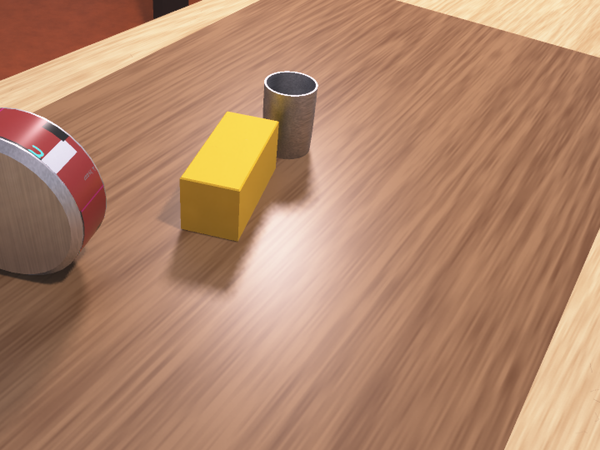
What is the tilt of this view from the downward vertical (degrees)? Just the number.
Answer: 52
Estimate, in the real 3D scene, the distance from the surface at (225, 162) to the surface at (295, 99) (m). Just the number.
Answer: 0.077
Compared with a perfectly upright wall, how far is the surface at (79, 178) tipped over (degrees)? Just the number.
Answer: 27
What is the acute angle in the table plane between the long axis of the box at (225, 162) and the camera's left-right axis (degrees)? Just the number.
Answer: 76
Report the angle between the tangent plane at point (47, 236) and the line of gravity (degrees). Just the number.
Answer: 0
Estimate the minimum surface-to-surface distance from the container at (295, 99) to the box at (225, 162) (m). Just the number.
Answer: 0.013
